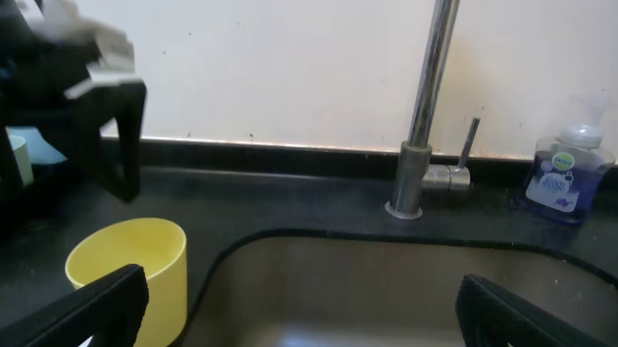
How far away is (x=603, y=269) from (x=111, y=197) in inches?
22.70

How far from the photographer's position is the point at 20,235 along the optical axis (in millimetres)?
346

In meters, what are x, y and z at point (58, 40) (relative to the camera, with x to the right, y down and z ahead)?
(-0.136, -0.072, 0.172)

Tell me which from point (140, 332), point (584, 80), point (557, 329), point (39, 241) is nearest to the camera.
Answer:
point (557, 329)

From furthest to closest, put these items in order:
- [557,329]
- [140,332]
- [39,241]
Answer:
[39,241]
[140,332]
[557,329]

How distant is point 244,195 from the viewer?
0.429 meters

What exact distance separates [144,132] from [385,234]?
38.5 cm

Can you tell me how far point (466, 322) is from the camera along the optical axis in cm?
9.3

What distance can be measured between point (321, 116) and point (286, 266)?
222mm

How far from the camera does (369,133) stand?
47.6 centimetres

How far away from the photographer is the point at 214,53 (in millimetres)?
439

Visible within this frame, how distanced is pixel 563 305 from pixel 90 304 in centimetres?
43.4

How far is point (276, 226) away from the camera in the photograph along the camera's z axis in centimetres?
37.3

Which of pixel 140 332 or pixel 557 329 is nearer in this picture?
pixel 557 329

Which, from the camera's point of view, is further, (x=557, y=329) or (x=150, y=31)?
(x=150, y=31)

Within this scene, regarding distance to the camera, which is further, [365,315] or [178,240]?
[365,315]

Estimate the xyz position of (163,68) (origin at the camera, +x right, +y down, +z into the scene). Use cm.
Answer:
(-20.6, -14.9, 45.1)

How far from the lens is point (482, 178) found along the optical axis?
0.475 meters

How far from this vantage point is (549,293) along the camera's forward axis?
349 millimetres

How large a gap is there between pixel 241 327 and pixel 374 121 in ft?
1.049

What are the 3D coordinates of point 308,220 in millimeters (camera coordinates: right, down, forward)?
(-1, 56, 387)

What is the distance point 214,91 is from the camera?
1.513ft

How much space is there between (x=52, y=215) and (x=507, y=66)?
23.96 inches
